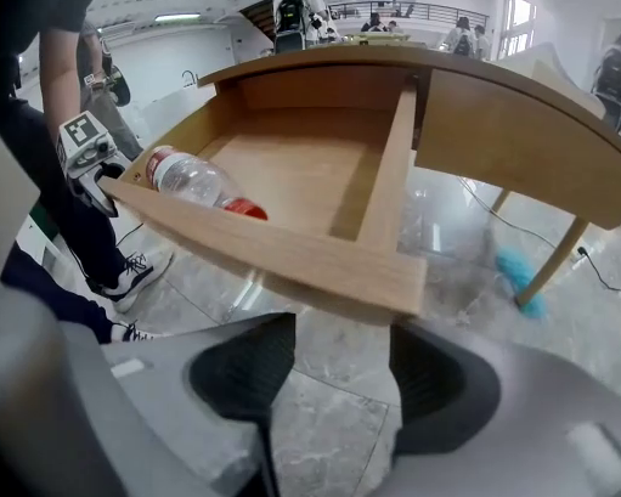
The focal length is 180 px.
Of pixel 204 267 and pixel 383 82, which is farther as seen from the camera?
pixel 204 267

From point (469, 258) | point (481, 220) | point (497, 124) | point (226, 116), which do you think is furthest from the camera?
point (481, 220)

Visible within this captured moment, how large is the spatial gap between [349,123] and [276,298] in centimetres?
40.6

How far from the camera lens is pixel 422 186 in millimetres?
642

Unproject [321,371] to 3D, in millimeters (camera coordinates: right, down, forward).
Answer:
(15, 245, 337)

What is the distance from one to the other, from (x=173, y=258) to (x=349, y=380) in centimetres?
63.5

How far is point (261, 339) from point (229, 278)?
47.2 cm

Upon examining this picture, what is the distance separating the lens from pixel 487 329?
1.025 feet

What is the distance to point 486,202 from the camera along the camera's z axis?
534 millimetres

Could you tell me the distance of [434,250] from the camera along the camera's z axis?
468 mm

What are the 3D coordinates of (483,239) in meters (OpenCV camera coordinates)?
(0.565, -0.012, 0.448)

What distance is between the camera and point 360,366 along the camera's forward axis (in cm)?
32.8

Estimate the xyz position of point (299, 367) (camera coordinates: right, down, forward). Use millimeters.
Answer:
(-28, 241, 348)

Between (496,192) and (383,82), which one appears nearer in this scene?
(383,82)

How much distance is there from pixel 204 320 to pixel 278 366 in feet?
1.511

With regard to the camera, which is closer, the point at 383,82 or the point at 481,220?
the point at 383,82

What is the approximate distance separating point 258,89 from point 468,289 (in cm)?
68.0

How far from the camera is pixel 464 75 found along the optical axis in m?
0.085

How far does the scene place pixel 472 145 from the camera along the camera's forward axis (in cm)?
13.0

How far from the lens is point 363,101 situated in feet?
0.725

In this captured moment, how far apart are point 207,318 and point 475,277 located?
72.8cm

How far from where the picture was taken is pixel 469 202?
55.2 centimetres

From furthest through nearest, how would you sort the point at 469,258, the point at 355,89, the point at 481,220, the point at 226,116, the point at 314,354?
the point at 481,220, the point at 469,258, the point at 314,354, the point at 226,116, the point at 355,89
